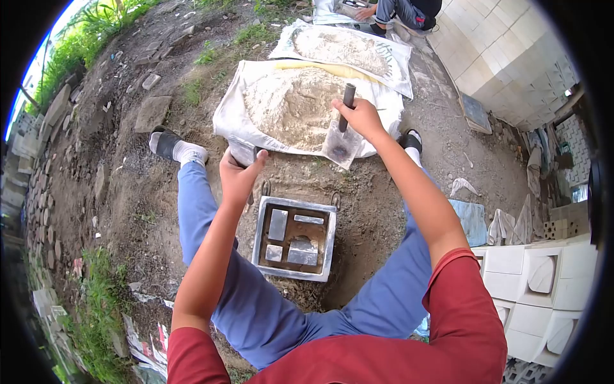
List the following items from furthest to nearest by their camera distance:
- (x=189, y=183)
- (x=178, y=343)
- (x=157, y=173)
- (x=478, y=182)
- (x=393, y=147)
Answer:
(x=478, y=182)
(x=157, y=173)
(x=189, y=183)
(x=393, y=147)
(x=178, y=343)

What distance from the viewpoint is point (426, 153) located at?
83.0 cm

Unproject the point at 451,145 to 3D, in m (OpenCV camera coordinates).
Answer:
(0.845, -0.302, 0.856)

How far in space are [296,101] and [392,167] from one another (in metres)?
0.560

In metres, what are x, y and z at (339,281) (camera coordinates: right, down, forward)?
(0.141, 0.314, 0.699)

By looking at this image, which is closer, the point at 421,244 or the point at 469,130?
the point at 421,244

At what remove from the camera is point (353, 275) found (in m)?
0.714

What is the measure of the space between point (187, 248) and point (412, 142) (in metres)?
0.918

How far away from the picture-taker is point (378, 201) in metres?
0.782

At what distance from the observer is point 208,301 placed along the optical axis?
0.296 meters

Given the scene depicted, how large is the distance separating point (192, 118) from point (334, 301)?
1.021 m

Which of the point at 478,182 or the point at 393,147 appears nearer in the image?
the point at 393,147

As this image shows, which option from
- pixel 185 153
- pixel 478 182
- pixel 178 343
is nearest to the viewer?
pixel 178 343

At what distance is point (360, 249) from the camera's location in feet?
2.413

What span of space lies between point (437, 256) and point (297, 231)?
0.466 meters

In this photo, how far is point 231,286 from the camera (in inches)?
14.55

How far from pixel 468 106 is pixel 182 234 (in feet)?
5.344

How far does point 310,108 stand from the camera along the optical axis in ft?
2.583

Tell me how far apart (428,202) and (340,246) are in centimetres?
45.7

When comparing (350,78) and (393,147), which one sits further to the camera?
(350,78)

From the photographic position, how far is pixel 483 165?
859 mm

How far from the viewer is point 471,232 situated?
0.771m

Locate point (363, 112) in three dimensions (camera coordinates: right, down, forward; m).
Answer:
(0.134, -0.191, 0.392)
